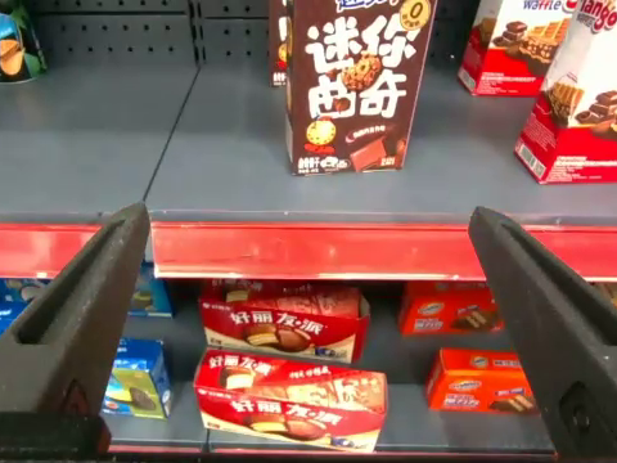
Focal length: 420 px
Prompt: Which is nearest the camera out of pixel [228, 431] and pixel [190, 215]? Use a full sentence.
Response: Depth-wise, of pixel [228, 431] and pixel [190, 215], the nearer is pixel [190, 215].

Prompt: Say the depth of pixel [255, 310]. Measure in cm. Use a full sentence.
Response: Seen from the camera, pixel [255, 310] lies at a depth of 59.1 cm.

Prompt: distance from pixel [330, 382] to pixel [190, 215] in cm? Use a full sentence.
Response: The distance of pixel [330, 382] from pixel [190, 215] is about 32.1 cm.

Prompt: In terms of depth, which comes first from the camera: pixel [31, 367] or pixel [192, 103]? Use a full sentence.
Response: Looking at pixel [31, 367] and pixel [192, 103], what sits nearer the lens is pixel [31, 367].

